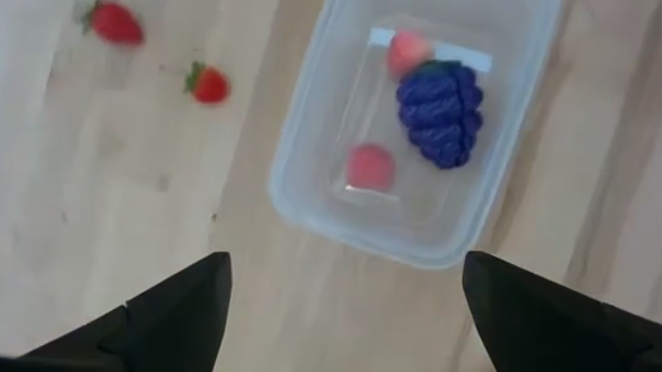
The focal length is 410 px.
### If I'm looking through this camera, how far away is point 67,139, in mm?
About 337 millimeters.

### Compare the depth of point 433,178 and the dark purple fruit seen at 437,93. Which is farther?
My answer is point 433,178.

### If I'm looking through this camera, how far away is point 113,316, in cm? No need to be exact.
Approximately 7 centimeters.

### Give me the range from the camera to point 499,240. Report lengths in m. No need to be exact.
Approximately 0.27 meters.

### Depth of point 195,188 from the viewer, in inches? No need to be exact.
About 12 inches.

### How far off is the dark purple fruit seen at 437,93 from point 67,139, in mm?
The distance is about 300 millimeters.

